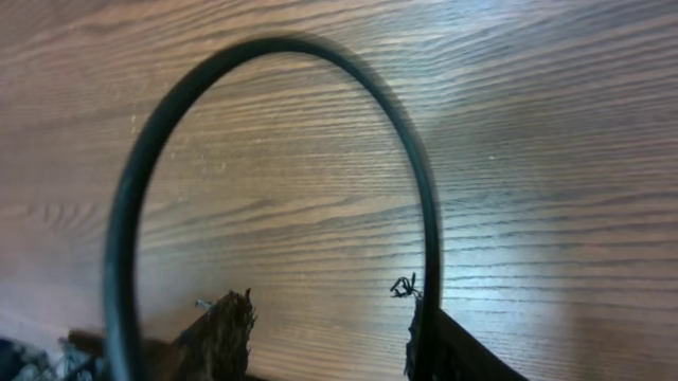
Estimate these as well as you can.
Depth estimate for the point at column 362, row 319, please. (in centimeters)
27.8cm, roughly.

Identify whichever of the point at column 159, row 182 and the point at column 509, row 146 lies farther from the camera.
The point at column 159, row 182, by depth.

Is the point at column 224, row 39 farther from the camera than the point at column 192, row 268, or is it the other way around?
The point at column 192, row 268 is the farther one.

What's the z-distance of the point at column 398, row 122 from the camera, in centimeters?
About 20.8cm from the camera.

Tell me the distance from the camera to the point at column 332, row 22. (in centimeters)
That's 20.3cm.

